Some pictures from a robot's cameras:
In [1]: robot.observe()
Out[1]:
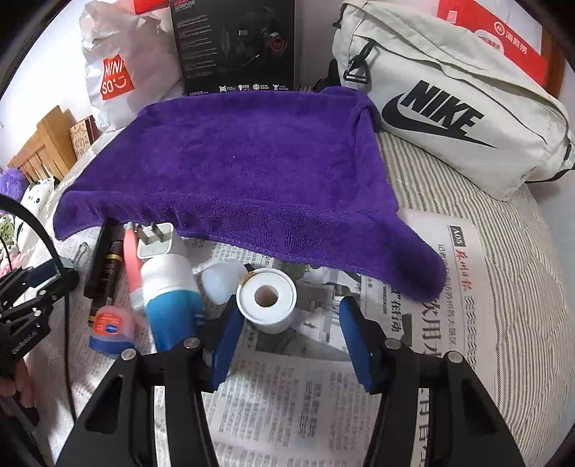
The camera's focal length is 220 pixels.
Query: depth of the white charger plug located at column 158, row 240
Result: 5 inches.
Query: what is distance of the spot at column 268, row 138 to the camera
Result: 9 inches.
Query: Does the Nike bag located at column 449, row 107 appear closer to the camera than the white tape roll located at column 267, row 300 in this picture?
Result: No.
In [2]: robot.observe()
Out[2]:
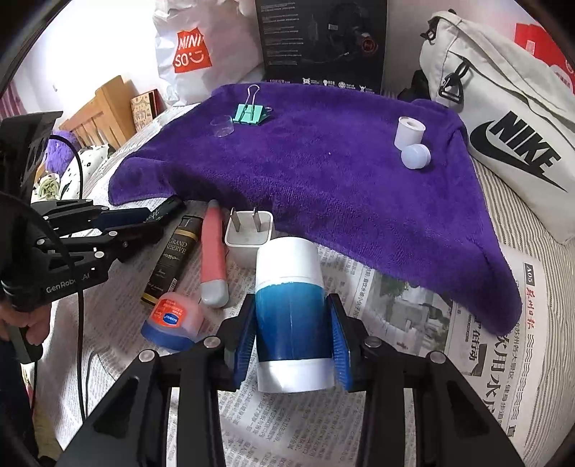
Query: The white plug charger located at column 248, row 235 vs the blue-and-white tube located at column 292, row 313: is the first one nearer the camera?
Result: No.
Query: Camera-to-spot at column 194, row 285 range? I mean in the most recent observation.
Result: 5 inches.
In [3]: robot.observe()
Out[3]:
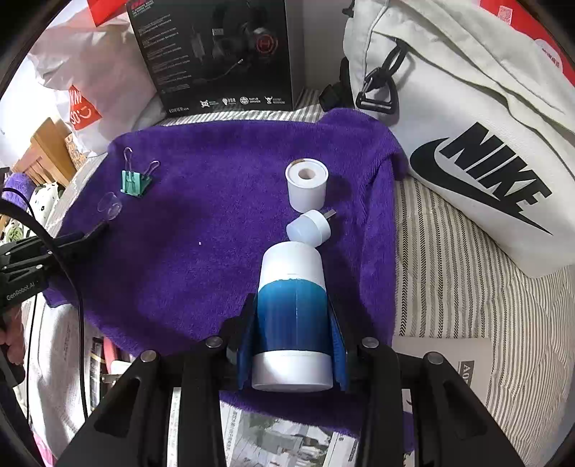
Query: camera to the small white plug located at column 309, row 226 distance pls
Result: 5 inches.
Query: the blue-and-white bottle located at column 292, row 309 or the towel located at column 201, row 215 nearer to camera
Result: The blue-and-white bottle.
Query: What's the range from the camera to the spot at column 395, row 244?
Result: 5 inches.
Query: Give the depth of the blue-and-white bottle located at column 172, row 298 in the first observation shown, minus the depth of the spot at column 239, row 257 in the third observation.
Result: -2 inches.
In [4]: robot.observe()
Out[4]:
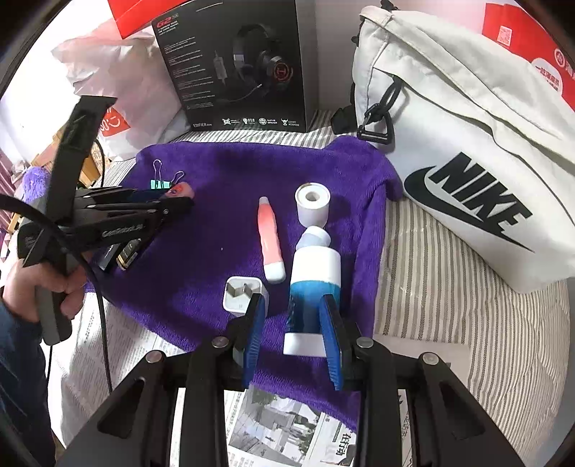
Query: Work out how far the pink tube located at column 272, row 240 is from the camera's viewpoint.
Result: 7 inches.
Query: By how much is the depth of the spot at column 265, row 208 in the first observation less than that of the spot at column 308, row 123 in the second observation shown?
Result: 4 inches.
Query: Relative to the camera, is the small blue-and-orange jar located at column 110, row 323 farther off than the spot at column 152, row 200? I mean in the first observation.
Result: No.
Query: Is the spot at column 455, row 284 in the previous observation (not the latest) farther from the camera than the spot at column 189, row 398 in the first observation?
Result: Yes.
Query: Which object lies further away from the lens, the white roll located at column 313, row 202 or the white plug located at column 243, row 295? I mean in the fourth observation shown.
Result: The white roll.
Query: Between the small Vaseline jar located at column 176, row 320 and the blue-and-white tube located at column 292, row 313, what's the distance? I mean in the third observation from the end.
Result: 3 inches.
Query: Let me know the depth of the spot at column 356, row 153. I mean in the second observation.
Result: 8 inches.
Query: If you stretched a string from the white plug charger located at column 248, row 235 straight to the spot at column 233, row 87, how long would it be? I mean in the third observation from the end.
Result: 11 inches.
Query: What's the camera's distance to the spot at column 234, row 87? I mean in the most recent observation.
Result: 9 inches.
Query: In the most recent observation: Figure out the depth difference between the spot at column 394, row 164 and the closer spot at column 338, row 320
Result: 4 inches.
